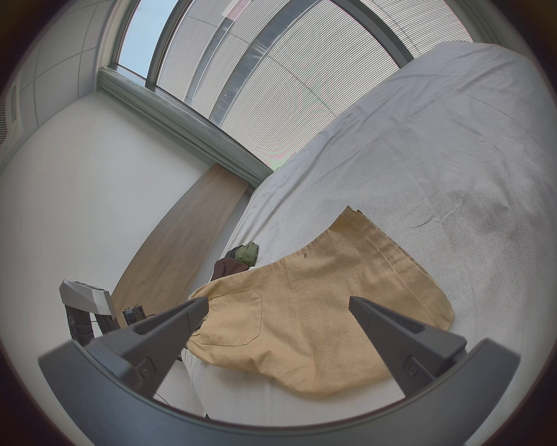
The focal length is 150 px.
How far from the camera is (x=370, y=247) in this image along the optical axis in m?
0.208

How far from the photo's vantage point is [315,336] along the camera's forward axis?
0.603 ft

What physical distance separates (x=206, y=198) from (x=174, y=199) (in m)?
0.257

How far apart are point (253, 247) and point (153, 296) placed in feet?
2.310

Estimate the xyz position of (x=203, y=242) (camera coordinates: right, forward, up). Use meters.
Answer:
(-0.514, 0.976, -0.131)

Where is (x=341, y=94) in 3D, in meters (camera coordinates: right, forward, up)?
(0.433, 0.778, 0.874)

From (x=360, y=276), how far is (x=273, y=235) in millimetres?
354

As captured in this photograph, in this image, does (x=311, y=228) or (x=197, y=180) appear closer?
(x=311, y=228)

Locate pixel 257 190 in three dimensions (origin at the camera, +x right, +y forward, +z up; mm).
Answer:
(-188, 1346, 299)

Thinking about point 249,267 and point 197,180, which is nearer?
point 249,267

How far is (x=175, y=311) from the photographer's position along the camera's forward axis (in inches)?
2.41

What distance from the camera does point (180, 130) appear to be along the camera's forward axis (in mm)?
1072

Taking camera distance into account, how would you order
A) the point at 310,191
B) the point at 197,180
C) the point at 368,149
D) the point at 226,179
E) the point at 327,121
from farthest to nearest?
the point at 226,179
the point at 197,180
the point at 327,121
the point at 310,191
the point at 368,149

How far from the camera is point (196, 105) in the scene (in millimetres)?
1056

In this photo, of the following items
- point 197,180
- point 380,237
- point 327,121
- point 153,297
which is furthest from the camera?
point 197,180

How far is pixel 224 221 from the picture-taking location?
1.138 meters

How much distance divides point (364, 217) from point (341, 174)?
21.3 centimetres

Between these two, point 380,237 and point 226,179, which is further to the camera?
point 226,179

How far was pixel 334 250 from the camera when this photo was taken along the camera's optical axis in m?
0.254

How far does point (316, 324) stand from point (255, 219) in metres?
0.674

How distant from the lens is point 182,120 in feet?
3.288

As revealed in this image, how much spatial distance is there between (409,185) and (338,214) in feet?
0.504

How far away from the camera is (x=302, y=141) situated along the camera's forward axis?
110.4cm
